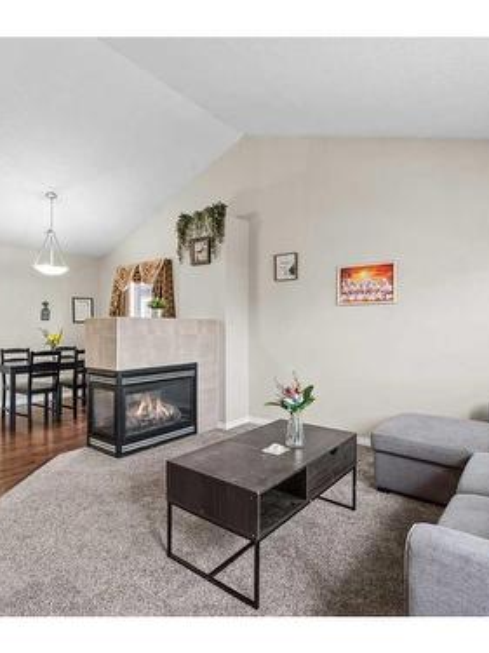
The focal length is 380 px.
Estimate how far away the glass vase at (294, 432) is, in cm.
215.4
